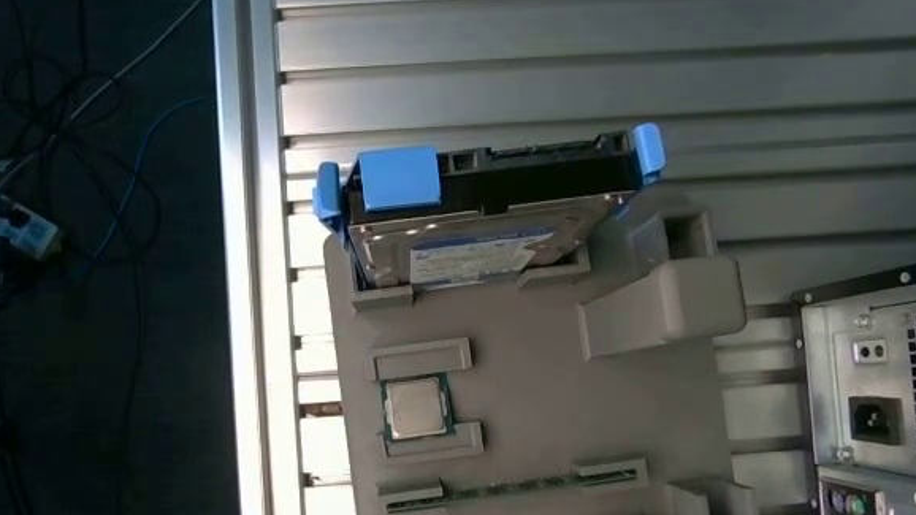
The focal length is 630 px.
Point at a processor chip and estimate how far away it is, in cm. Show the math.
Pixel: (417, 409)
Edges: (383, 412), (447, 404)
Size in the image = √((447 − 383)² + (412 − 404)²) = 64 px
Actual size ≈ 3.6 cm
Depth = focal length × actual size ÷ size in the image = 630 × 3.6 ÷ 64 = 35.4 cm
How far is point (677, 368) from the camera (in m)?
0.361
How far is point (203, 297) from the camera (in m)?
1.166
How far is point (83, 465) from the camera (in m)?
1.137
